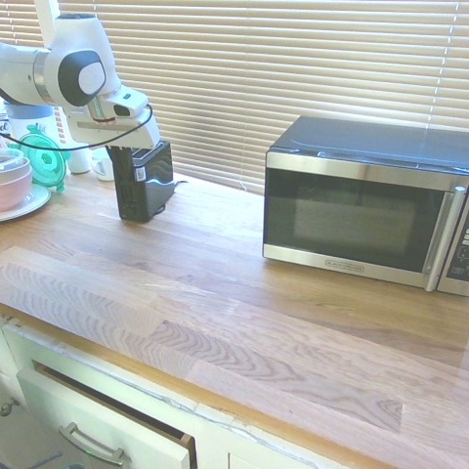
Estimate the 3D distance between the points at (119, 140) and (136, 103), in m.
0.102
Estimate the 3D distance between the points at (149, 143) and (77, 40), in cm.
22.1
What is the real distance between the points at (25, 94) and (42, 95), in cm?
3.4
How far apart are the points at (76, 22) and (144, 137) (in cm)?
22.6
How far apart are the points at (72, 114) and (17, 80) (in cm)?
16.7
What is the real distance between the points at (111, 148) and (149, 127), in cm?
12.5
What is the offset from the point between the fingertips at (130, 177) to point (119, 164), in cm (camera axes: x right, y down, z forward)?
-1.4, -2.4, -3.5
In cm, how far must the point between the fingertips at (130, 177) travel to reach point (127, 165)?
4.5
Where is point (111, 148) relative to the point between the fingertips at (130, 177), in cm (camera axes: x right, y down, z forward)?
-2.2, -5.5, -6.4
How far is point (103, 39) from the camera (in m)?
0.686
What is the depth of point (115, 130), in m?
0.801
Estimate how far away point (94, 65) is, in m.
0.653
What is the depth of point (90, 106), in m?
0.742
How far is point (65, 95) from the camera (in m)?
0.631
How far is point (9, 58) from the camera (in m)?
0.633
